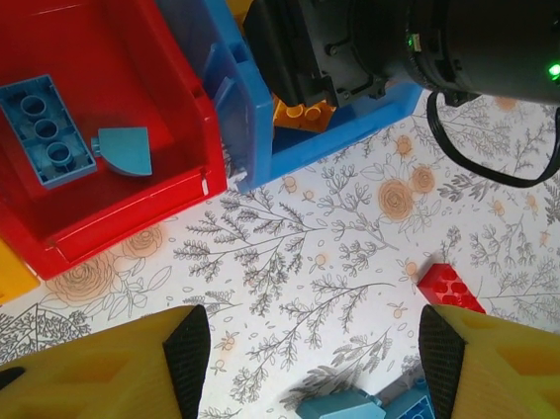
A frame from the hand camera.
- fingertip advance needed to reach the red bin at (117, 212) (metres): 0.123
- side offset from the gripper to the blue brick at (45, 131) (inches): 6.5 left
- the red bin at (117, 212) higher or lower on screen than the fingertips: higher
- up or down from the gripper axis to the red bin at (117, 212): down
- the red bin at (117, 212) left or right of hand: left
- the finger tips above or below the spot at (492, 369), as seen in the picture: above
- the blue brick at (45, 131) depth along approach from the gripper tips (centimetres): 15.5
